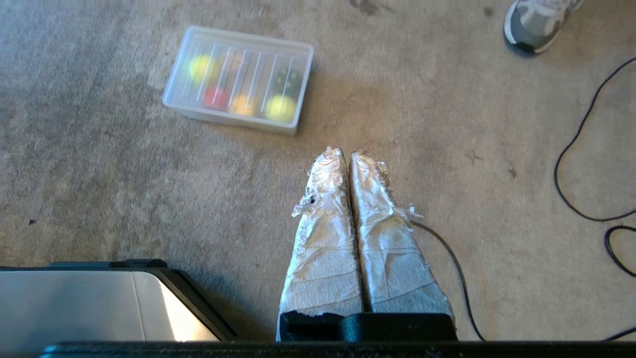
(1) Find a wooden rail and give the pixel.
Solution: I don't see any wooden rail in this image.
(2) Work out how far the spot at x=47, y=21 is from the camera's viewpoint. A rough figure will do. Use a full sentence.
Solution: The spot at x=47, y=21 has a depth from the camera of 77 cm.
